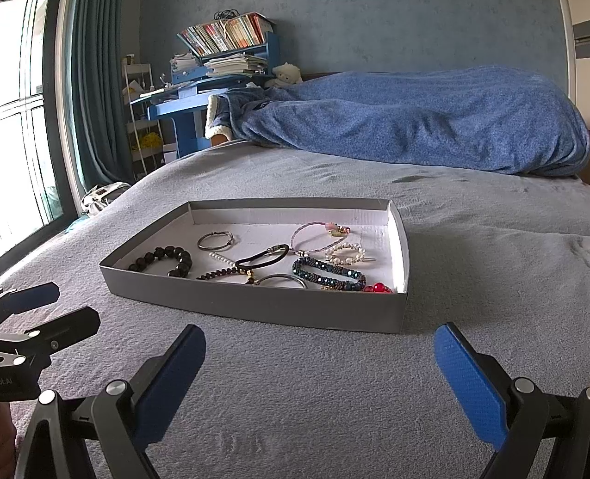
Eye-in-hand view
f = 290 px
The distance between the camera and the surface at (159, 410) comes out to 6.5 cm.
The shallow grey tray at (273, 303) appears at a camera distance of 20.0 cm.
The distance between the lens and the surface at (158, 217) is 46.3 cm.
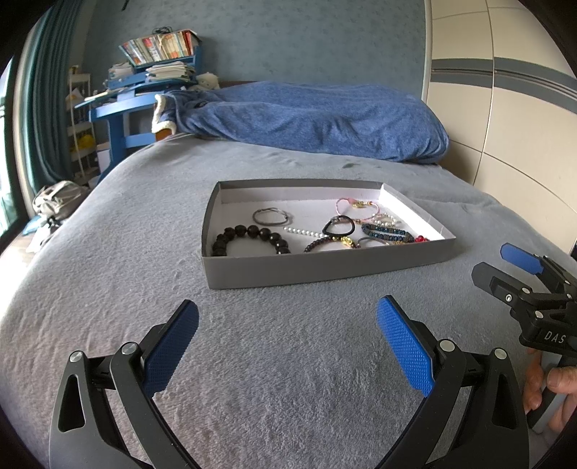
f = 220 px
The distance between the camera and the blue blanket at (314, 119) comes out to 84.0 cm.
The surface at (204, 300) appears at a camera distance of 17.2 cm.
The distance between the lens and the shallow grey tray at (325, 268) is 19.2 cm.
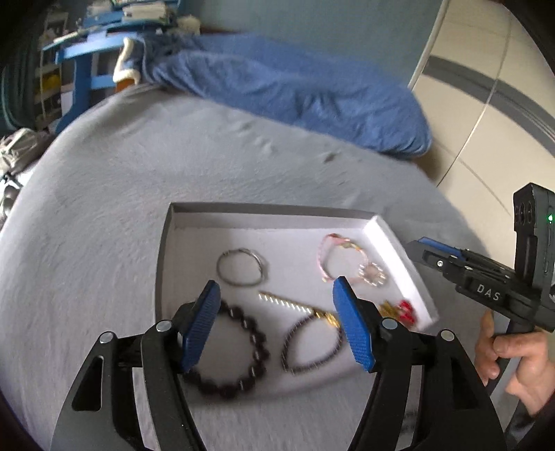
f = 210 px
The distance between the camera and the shallow white tray at (392, 250) comes out to 27.8 cm.
The surface at (285, 247) appears at a camera distance of 25.3 cm.
The distance between the lens and the pearl pin at (288, 304) is 20.2 cm.
